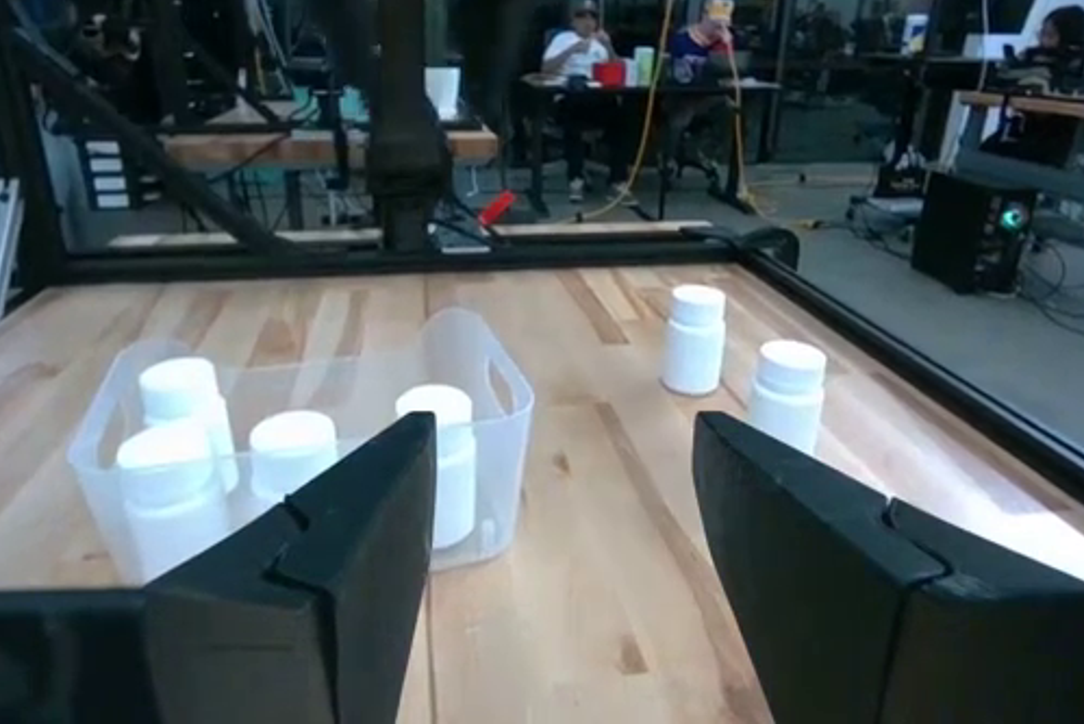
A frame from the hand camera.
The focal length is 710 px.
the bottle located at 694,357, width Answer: Roughly 3.9 centimeters
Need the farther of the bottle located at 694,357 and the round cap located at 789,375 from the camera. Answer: The bottle
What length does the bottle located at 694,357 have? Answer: Roughly 7.9 centimeters
